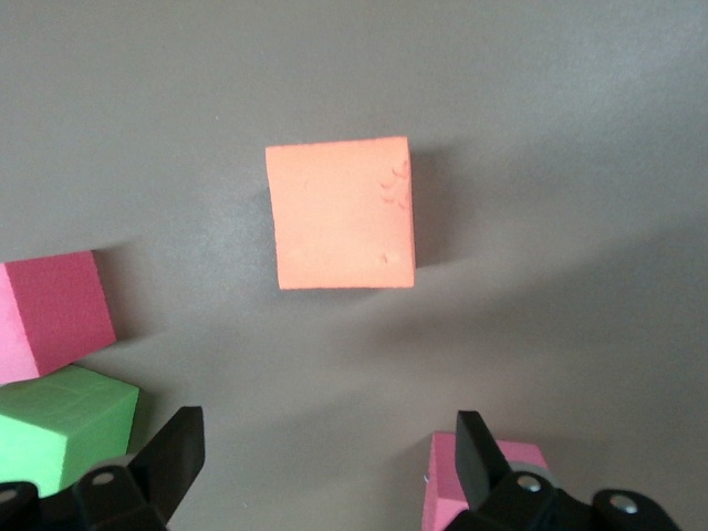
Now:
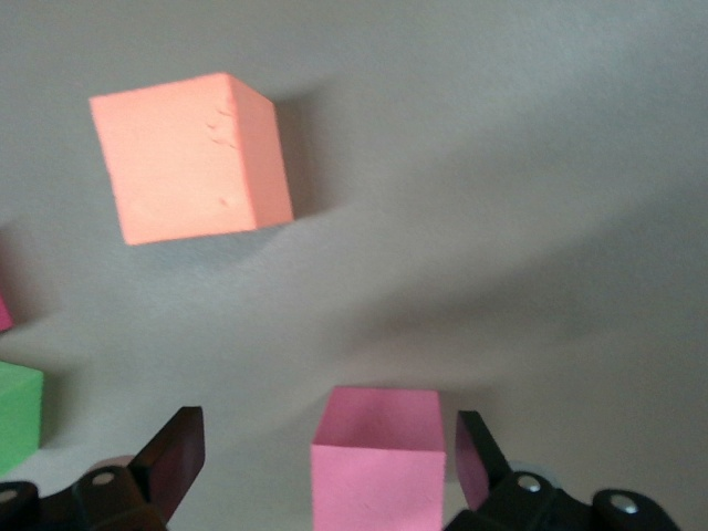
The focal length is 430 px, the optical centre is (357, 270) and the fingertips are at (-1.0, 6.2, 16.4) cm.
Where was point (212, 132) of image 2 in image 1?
[384, 191]
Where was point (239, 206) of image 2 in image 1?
[400, 263]
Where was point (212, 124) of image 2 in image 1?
[386, 184]
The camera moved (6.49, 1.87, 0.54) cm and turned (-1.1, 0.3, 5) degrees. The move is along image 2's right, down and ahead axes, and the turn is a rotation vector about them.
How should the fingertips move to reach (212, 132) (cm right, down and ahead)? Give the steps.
Match in image 1: (384, 191)
Lens distortion: small
Corrected for the turn = (384, 191) rotated by (1.1, -0.3, -5) degrees = (374, 181)
Shift in x = 374 − 212 = 162 px
Pixels from centre = 374 − 357 = 17 px
Depth = (focal length × move right − pixels from centre × move ahead) ÷ shift = (430 × 6.49 − 17 × 0.54) ÷ 162 = (2790.7 − 9.18) ÷ 162 = 2781.52 ÷ 162 = 17.2 cm
Right of the camera = (x − centre x) × depth ÷ focal length = (212 − 357) × 17.2 ÷ 430 = -5.8 cm
Down from the camera = (y − centre y) × depth ÷ focal length = (132 − 270) × 17.2 ÷ 430 = -5.5 cm
From the fingertips = (right, down, depth) − fingertips = (-5.8, -5.5, 17.2) − (-1.0, 6.2, 16.4) = (-4.8, -11.7, 0.8) cm
Would the fingertips close on that exact spot? no
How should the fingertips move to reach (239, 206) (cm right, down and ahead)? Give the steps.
Match in image 1: (400, 263)
Lens distortion: small
Corrected for the turn = (400, 263) rotated by (1.1, -0.3, -5) degrees = (397, 251)
Shift in x = 397 − 239 = 158 px
Pixels from centre = 397 − 357 = 40 px
Depth = (focal length × move right − pixels from centre × move ahead) ÷ shift = (430 × 6.49 − 40 × 0.54) ÷ 158 = (2790.7 − 21.6) ÷ 158 = 2769.1 ÷ 158 = 17.5 cm
Right of the camera = (x − centre x) × depth ÷ focal length = (239 − 357) × 17.5 ÷ 430 = -4.8 cm
Down from the camera = (y − centre y) × depth ÷ focal length = (206 − 270) × 17.5 ÷ 430 = -2.6 cm
From the fingertips = (right, down, depth) − fingertips = (-4.8, -2.6, 17.5) − (-1.0, 6.2, 16.4) = (-3.8, -8.8, 1.1) cm
Would the fingertips close on that exact spot? no
